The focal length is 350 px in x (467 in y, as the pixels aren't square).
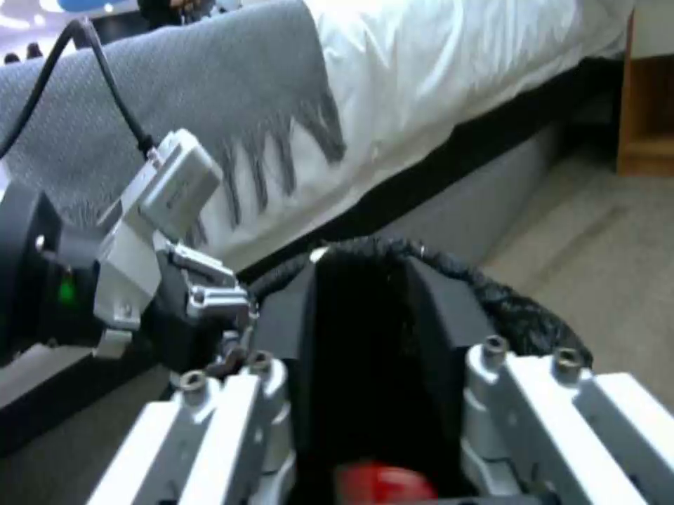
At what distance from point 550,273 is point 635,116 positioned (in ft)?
2.11

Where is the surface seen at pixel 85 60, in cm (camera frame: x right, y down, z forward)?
(-30.8, -17.3, 41.9)

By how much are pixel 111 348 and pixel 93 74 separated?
1.165 ft

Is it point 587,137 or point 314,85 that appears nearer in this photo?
point 314,85

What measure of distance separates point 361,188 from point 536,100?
26.62 inches

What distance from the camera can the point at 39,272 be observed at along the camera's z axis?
0.521 feet

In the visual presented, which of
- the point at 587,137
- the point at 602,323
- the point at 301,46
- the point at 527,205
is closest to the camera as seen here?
the point at 301,46

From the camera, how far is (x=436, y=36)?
67.8cm

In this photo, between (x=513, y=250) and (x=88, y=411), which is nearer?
(x=88, y=411)

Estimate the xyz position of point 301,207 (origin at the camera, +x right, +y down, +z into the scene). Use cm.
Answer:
(-6.0, -5.2, 58.2)

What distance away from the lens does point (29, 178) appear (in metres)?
0.40

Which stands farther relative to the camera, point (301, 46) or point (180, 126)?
point (301, 46)

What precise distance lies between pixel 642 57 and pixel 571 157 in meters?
0.36

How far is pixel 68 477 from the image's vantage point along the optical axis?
0.52 metres

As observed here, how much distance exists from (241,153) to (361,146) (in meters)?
0.22

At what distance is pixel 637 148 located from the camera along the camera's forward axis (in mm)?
1092

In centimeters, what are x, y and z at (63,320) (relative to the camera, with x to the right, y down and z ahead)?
(-13.5, 2.6, 16.9)

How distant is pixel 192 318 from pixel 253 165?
356 millimetres

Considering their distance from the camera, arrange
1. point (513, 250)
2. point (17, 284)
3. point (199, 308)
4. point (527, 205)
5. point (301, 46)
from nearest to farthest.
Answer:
1. point (17, 284)
2. point (199, 308)
3. point (301, 46)
4. point (513, 250)
5. point (527, 205)

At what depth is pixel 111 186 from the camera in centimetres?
43.1

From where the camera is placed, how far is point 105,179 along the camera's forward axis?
1.401 feet

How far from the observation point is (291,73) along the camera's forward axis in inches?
21.44

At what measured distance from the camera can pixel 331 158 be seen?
1.927ft
